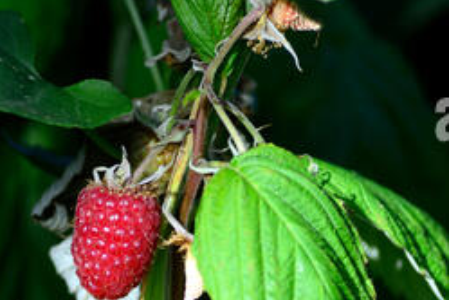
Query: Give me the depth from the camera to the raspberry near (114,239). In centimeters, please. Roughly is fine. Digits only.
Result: 31
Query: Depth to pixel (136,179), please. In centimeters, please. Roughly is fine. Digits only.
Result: 31
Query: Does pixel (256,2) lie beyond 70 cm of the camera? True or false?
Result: false
